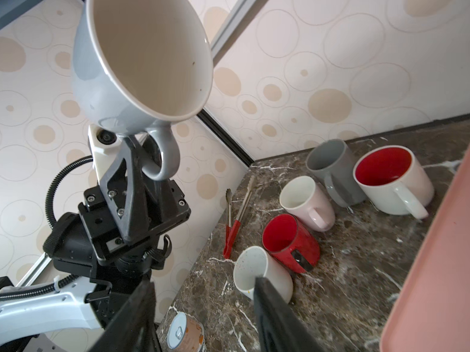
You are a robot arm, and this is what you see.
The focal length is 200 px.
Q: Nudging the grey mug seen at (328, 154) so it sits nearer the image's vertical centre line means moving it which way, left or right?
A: left
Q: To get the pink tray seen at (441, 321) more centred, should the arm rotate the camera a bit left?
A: no
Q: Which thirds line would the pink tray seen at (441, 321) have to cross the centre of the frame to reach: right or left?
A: left
